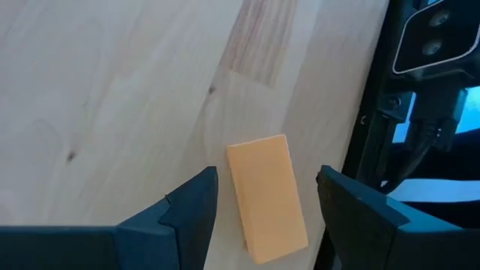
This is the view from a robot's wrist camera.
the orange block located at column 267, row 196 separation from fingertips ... 2.2 cm
